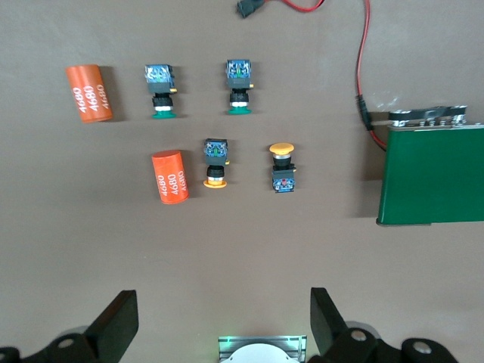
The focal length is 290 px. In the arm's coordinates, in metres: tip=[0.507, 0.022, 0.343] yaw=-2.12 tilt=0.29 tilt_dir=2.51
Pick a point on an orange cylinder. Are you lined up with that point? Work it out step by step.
Orange cylinder: at (85, 79)
Going straight down, the gripper lands at: (242, 145)
Error right in the picture ≈ -0.223 m
Error up in the picture ≈ 0.111 m
Picture right, in the arm's axes = (cos(yaw), sin(yaw)) = (cos(-2.12), sin(-2.12)) = (-0.522, -0.853)
Picture up, in the arm's axes = (-sin(yaw), cos(yaw)) = (0.853, -0.522)
Move = error right × picture right + error up × picture up = -0.223 × (-0.522, -0.853) + 0.111 × (0.853, -0.522) = (0.211, 0.132) m
Target = tip + move = (0.507, 0.022) + (0.211, 0.132) = (0.718, 0.154) m
Distance to move = √(0.211² + 0.132²) = 0.249 m
Lined up (within 0.02 m)? 0.249 ≥ 0.02, so no
